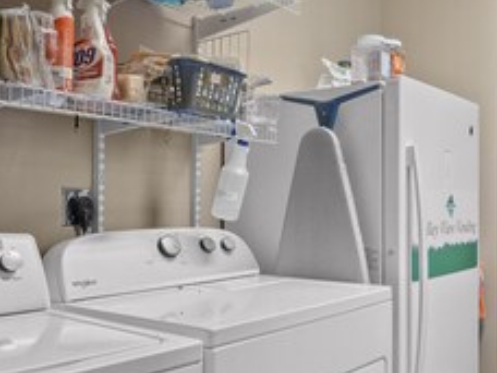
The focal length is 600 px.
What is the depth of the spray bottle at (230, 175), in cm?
186.9
